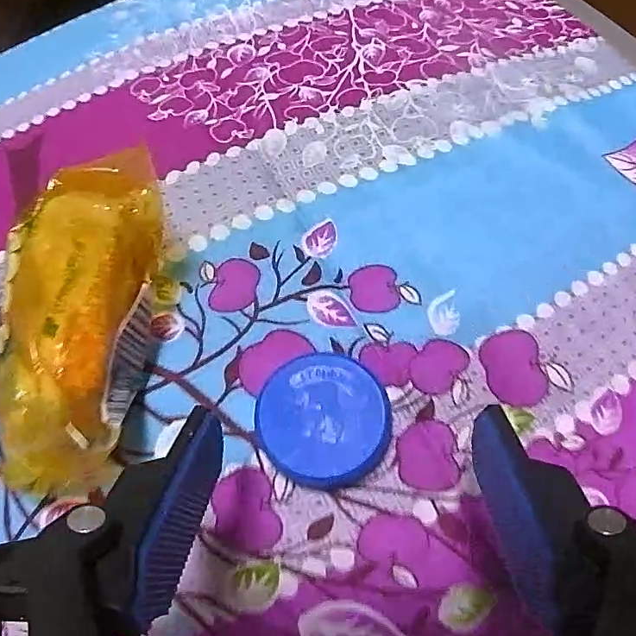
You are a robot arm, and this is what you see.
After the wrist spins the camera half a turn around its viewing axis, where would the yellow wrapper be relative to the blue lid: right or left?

Right

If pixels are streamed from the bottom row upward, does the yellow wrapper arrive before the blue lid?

No

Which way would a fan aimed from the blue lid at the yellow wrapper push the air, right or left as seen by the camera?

Left

